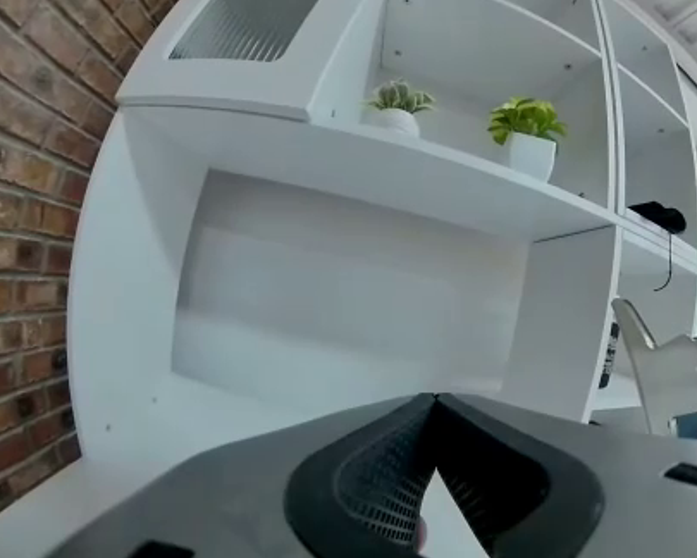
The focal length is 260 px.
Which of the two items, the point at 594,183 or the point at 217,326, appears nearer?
the point at 594,183

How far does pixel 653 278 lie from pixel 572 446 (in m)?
0.590

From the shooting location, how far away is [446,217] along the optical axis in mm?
445

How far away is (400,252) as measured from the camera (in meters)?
0.557

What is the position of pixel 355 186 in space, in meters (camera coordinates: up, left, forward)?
(0.149, -0.007, 0.414)

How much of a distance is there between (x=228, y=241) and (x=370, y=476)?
60.0 cm

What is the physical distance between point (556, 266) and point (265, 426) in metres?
0.603

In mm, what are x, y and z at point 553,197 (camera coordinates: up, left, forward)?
(96, -229, 228)

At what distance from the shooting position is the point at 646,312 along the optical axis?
0.986 feet

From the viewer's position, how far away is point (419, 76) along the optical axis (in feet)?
1.504

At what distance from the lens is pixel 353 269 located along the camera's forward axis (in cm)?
56.5

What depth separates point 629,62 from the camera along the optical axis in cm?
29.8

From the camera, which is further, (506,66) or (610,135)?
(506,66)

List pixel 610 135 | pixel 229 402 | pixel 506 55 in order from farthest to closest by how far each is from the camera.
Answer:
pixel 229 402, pixel 506 55, pixel 610 135

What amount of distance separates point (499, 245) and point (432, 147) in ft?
1.340

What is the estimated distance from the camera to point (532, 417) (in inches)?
2.80

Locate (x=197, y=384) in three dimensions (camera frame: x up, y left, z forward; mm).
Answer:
(-207, 310, 503)

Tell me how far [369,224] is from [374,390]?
0.367m

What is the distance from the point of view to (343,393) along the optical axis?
0.569m

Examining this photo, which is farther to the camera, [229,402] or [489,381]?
[489,381]

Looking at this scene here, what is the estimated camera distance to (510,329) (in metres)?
0.539

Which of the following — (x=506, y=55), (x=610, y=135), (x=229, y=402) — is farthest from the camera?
(x=229, y=402)

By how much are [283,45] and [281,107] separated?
8.9 centimetres
